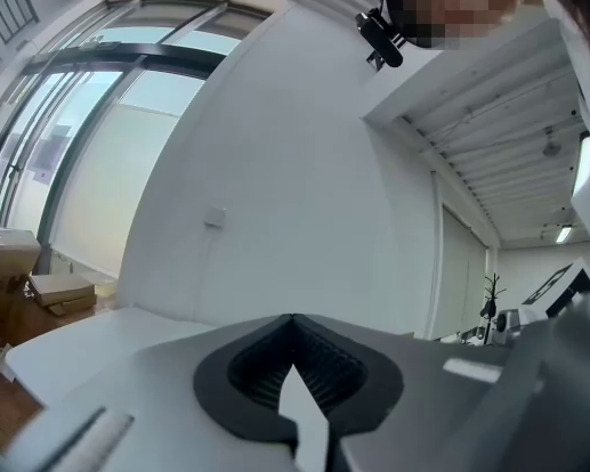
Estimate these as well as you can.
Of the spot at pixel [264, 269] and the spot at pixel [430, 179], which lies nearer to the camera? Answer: The spot at pixel [264, 269]
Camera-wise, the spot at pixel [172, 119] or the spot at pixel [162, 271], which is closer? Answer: The spot at pixel [162, 271]
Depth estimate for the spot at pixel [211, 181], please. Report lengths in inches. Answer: Approx. 30.3 inches
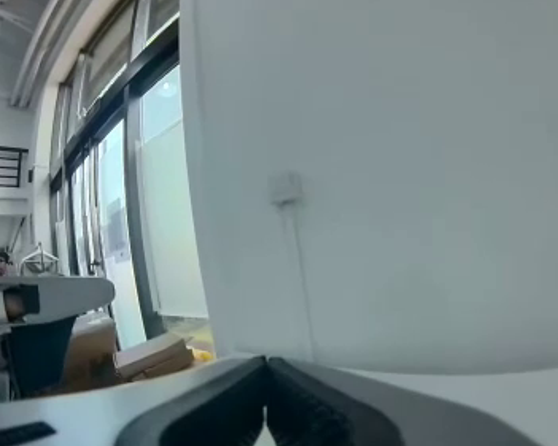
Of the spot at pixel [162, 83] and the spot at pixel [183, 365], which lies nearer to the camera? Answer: The spot at pixel [183, 365]
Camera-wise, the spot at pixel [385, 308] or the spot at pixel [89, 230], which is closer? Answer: The spot at pixel [385, 308]
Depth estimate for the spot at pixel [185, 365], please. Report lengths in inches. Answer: Approx. 28.6 inches
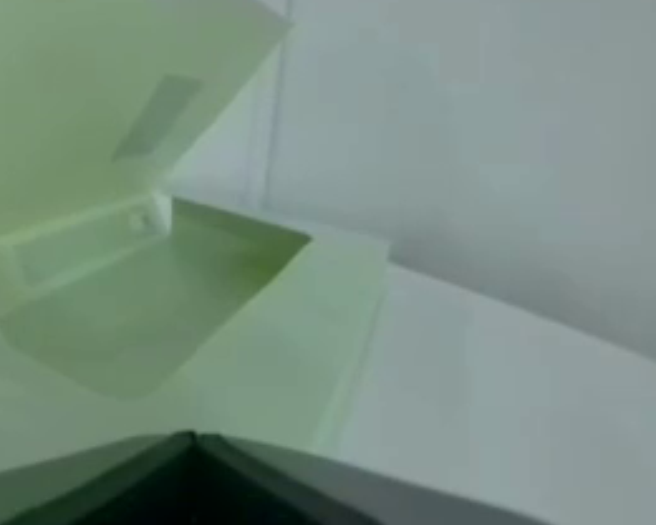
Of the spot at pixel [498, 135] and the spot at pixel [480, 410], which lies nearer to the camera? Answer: The spot at pixel [480, 410]
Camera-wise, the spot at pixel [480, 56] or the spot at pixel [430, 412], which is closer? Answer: The spot at pixel [430, 412]
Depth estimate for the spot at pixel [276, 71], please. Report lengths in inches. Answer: Approx. 19.4 inches
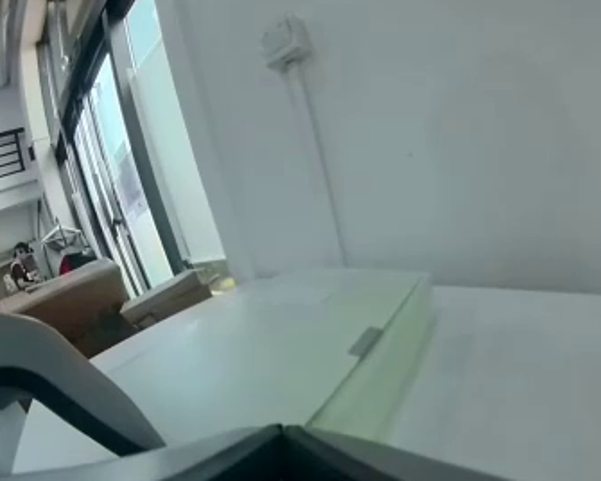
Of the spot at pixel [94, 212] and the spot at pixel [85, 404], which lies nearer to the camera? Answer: The spot at pixel [85, 404]
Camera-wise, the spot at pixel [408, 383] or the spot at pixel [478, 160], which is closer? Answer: The spot at pixel [408, 383]
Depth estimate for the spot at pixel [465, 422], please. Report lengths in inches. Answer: Approx. 6.0 inches
